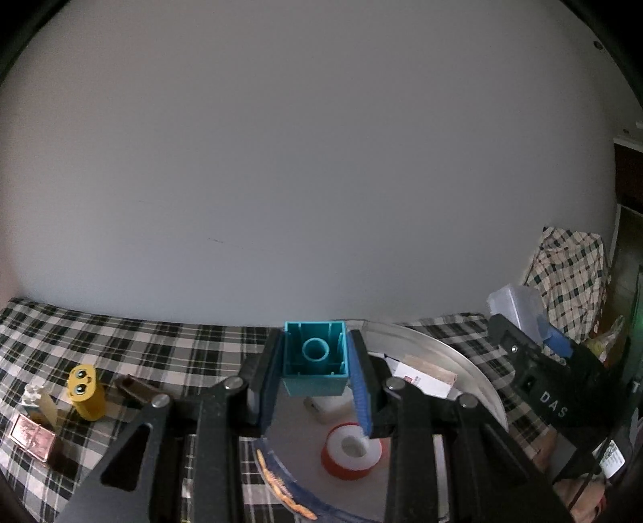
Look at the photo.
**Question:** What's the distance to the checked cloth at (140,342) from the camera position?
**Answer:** approximately 28.0 cm

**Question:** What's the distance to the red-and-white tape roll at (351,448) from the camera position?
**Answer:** approximately 17.9 cm

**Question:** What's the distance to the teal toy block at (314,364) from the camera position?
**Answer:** approximately 11.6 cm

